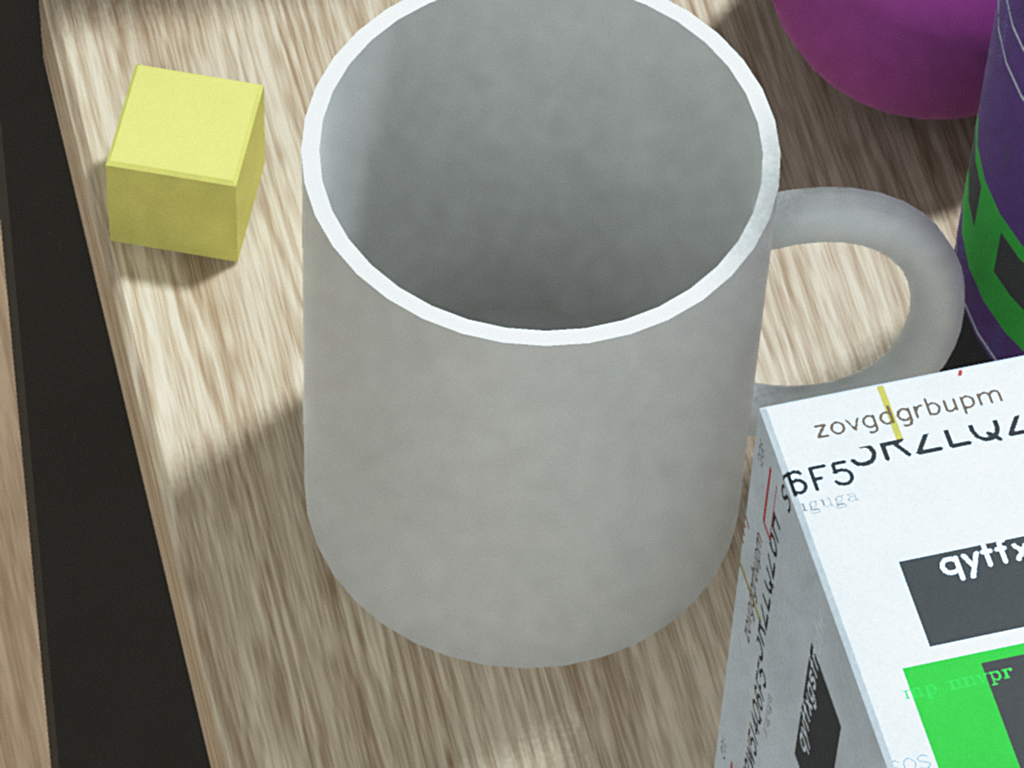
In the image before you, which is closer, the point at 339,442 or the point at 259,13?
the point at 339,442

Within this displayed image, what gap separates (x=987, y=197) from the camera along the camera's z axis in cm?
85.6

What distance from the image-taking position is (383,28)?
2.758 feet

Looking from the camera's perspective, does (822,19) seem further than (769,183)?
Yes

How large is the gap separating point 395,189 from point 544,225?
37 mm

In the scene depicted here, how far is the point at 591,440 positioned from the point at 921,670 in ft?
0.560

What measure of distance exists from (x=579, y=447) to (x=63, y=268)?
261 mm

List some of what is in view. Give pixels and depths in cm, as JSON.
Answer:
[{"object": "block", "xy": [186, 162], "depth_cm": 91.8}]

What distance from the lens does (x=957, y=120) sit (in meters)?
0.963

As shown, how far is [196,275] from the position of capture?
93.4 centimetres

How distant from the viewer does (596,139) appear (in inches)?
34.70

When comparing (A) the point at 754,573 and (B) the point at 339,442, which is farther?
(B) the point at 339,442

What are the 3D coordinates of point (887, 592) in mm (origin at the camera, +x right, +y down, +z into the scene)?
(53, 29, 671)

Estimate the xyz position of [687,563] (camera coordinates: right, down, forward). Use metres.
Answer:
(0.032, 0.033, 0.879)

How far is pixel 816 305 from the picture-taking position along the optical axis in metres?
0.935

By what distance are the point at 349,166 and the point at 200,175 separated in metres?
0.065

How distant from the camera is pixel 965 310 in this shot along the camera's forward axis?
885 mm

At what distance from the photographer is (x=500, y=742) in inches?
34.44
